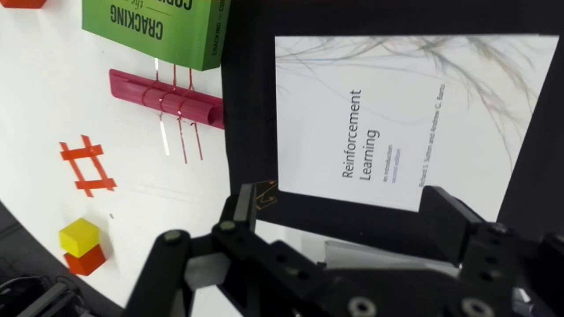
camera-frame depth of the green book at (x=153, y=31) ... 33.8 centimetres
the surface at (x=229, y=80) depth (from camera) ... 38.8 centimetres
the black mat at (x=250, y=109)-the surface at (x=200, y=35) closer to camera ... the surface at (x=200, y=35)
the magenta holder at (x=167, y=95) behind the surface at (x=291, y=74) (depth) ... 5.6 centimetres
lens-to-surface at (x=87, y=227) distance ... 63.6 centimetres
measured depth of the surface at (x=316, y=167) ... 39.7 centimetres
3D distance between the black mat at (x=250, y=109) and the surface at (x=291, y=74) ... 7.3 centimetres
